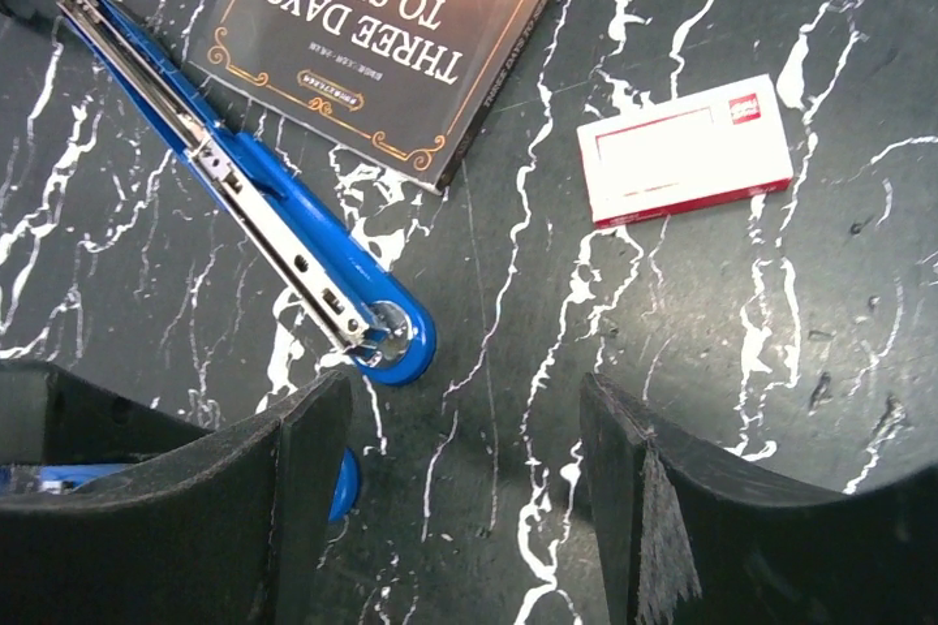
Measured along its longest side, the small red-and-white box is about 6.9 centimetres.
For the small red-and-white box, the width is 4.1 centimetres.
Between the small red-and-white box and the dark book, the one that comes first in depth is the small red-and-white box.
